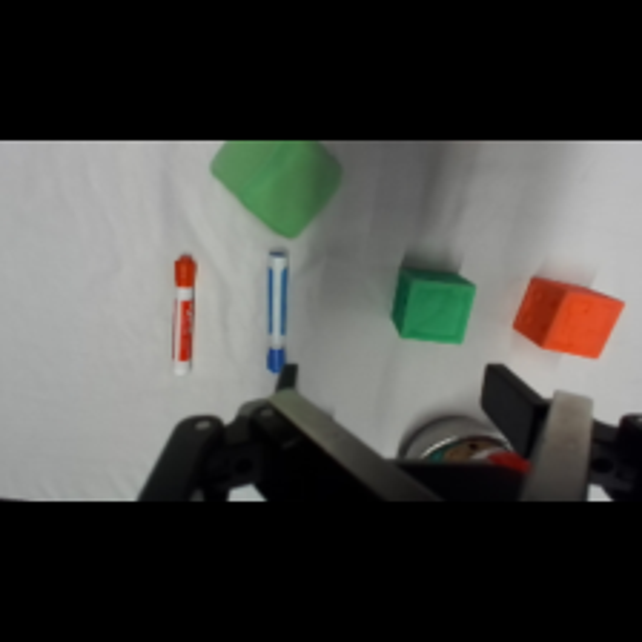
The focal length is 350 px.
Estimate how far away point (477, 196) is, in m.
0.316
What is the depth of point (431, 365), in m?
0.370
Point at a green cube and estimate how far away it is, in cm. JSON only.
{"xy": [434, 302], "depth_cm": 29.7}
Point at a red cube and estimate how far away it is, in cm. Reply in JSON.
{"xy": [568, 316], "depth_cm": 29.6}
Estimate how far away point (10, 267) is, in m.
0.335
